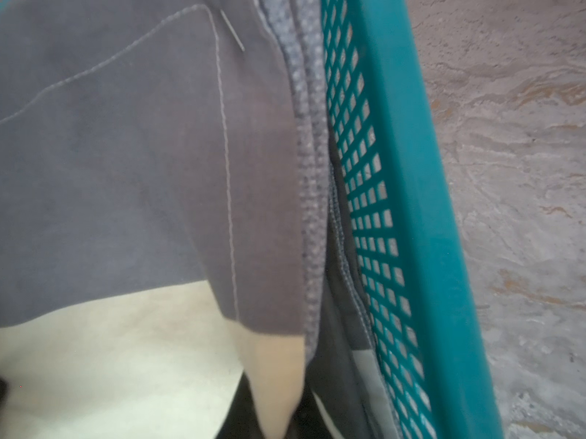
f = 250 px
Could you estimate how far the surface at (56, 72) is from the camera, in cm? 9.2
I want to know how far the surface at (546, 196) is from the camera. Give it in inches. 6.2
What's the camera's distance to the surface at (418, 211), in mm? 77
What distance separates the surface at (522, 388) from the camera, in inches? 6.3
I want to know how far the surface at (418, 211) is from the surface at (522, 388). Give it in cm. 16.3
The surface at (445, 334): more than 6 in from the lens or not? No
